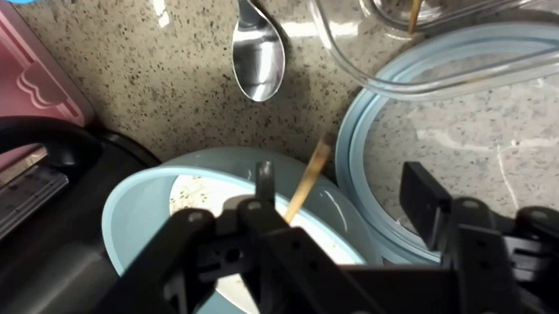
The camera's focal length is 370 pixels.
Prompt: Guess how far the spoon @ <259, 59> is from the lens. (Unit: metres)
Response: 0.239 m from the camera.

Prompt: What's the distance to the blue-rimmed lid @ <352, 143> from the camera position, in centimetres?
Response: 26.0 cm.

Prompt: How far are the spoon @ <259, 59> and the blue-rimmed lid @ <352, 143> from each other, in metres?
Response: Somewhere around 0.085 m.

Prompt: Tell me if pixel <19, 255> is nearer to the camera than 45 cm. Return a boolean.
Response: True

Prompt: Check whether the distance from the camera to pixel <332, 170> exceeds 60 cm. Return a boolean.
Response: False

